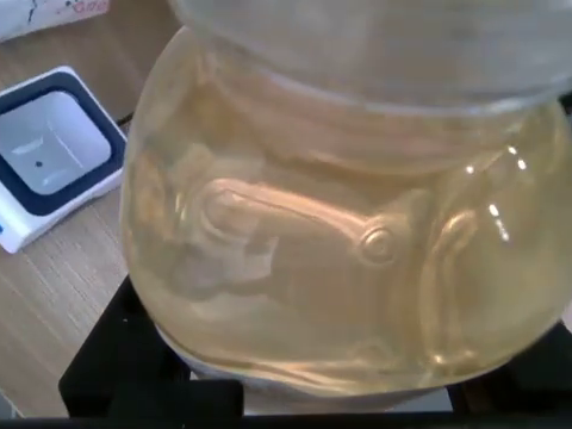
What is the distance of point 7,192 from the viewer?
241 mm

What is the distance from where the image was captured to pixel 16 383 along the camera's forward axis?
270mm

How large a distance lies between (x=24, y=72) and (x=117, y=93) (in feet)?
0.257

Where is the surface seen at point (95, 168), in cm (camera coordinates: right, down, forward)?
(-13.7, -3.3, 27.2)

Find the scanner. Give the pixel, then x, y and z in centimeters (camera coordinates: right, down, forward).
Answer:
[25,150], at (-17.3, -4.2, 24.9)

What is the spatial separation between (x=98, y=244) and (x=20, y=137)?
0.114 metres

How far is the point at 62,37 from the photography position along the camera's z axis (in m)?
0.354

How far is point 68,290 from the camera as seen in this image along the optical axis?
307 millimetres

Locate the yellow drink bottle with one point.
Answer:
(353,227)

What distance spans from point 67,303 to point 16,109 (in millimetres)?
152

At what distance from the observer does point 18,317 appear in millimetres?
280

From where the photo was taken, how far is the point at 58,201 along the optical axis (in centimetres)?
25.3

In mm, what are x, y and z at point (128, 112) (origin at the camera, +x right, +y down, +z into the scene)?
(-155, -100, 373)

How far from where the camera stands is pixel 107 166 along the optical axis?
0.276 metres

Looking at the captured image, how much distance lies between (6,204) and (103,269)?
0.106m

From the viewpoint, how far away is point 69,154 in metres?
0.262
